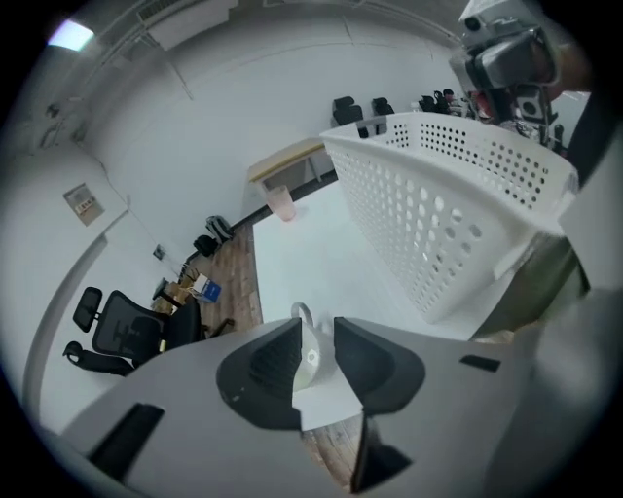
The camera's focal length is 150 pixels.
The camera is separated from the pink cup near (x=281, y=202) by 41.9 centimetres.
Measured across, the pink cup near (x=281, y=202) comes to 7.0 centimetres.
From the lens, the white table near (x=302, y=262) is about 34.6 centimetres away.
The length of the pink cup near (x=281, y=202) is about 11.1 centimetres.
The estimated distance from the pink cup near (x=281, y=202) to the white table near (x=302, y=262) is 19.5 centimetres.
